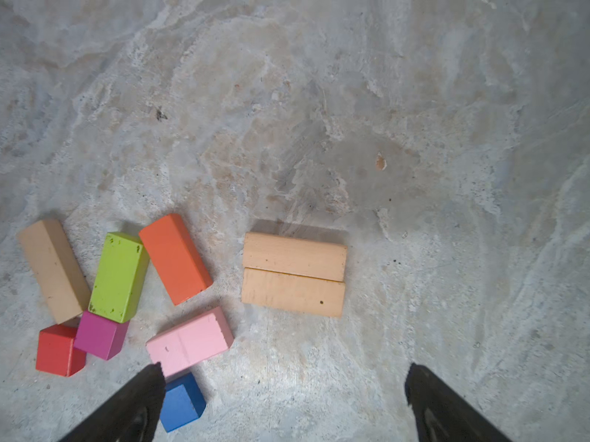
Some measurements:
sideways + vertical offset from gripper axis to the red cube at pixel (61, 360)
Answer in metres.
left by 0.175 meters; down by 0.081 meters
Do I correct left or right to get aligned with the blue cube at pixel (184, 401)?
left
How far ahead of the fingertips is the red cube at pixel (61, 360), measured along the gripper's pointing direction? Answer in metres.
0.075 meters
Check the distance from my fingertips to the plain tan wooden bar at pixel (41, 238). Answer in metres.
0.219 meters
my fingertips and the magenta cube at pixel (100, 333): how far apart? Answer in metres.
0.173 meters
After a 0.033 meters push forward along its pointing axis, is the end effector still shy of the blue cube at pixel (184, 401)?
yes
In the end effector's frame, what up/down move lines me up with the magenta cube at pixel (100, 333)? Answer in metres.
down by 0.061 meters
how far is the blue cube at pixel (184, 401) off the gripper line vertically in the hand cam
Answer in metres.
down by 0.102 meters
